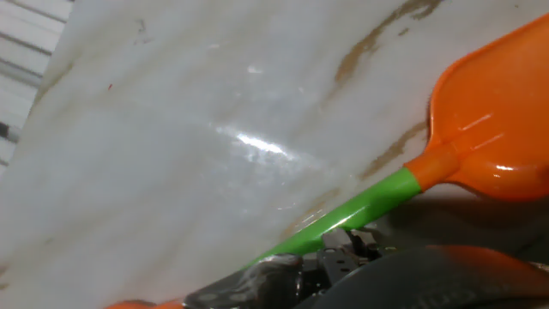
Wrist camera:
How much distance lies between pixel (301, 91) and pixel (232, 94), point to point (cm)?

~5.1 cm

I want to know how far pixel (232, 94) is from the camera. I need it in cm.

~28.9 cm

Tell me the distance between the camera and pixel (229, 105). I need it in cm.

~28.9 cm

